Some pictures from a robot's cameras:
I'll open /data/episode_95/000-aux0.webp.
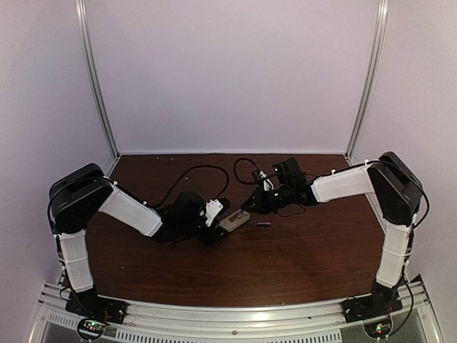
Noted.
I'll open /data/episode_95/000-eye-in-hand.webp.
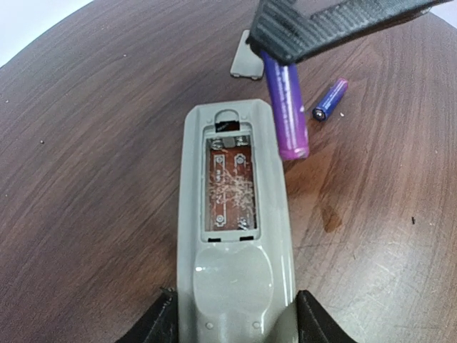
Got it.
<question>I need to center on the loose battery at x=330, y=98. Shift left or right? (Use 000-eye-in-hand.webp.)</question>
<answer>Right.</answer>
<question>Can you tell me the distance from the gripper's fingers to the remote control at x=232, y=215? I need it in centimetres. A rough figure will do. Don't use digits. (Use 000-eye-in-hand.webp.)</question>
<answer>Four centimetres.</answer>
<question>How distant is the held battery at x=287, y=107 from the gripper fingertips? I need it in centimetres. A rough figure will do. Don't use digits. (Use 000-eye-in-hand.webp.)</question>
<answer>Eight centimetres.</answer>
